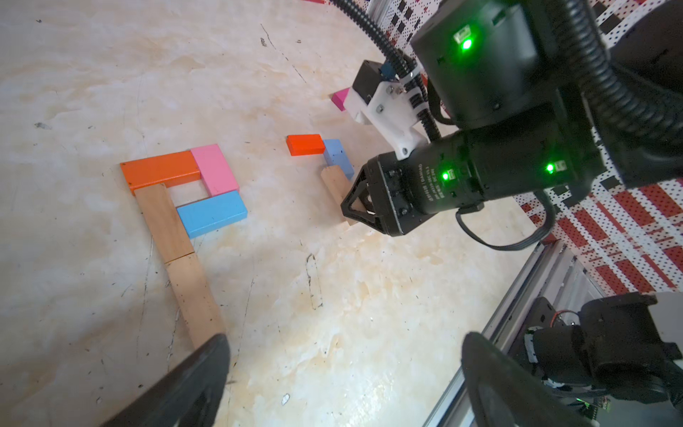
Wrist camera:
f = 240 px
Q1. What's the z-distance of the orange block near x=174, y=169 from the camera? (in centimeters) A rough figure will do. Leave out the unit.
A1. 24

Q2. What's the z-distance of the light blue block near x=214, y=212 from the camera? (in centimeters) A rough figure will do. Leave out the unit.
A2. 24

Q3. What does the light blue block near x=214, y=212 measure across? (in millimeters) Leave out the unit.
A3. 31

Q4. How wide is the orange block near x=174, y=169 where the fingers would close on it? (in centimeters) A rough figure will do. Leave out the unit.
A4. 3

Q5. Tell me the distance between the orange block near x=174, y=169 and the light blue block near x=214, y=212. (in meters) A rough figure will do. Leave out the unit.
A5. 0.06

